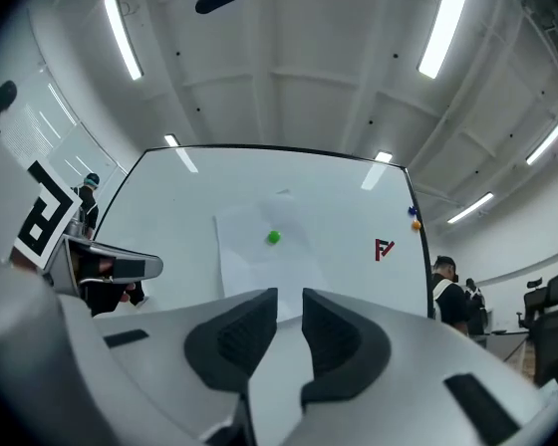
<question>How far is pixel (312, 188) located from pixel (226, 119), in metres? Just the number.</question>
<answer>3.07</answer>
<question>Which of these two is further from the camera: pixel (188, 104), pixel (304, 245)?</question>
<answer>pixel (188, 104)</answer>
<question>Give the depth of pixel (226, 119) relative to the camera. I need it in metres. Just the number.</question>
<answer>2.53</answer>
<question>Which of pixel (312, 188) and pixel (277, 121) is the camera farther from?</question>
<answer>pixel (277, 121)</answer>
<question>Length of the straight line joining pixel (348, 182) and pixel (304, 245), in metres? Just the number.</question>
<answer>0.25</answer>
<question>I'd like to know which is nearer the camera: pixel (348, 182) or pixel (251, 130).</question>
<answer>pixel (348, 182)</answer>
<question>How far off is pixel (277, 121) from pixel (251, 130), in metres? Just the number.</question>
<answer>0.58</answer>
